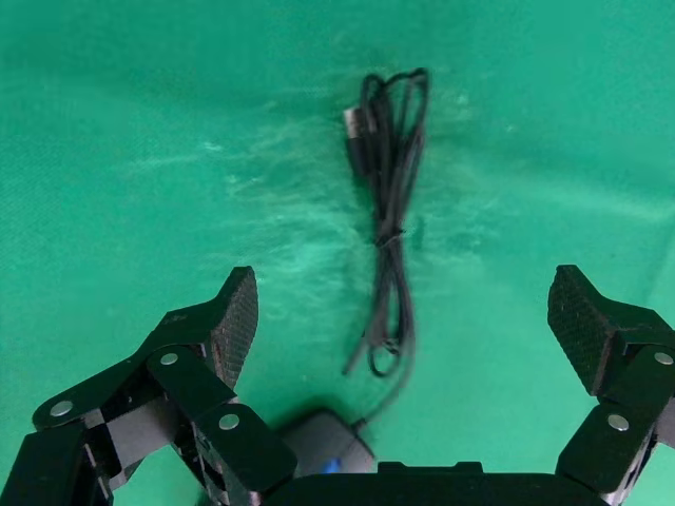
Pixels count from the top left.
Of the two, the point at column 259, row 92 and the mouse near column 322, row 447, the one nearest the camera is the point at column 259, row 92.
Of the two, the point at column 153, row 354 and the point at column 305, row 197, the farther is the point at column 305, row 197.
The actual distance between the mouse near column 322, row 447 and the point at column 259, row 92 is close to 18.2 cm.
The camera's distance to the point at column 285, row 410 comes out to 24.7 cm.
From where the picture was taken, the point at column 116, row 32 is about 19.3 cm away.
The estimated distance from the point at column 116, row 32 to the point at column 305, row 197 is 10.0 cm.
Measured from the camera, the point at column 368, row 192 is 22.0 cm away.
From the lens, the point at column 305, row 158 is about 21.3 cm away.
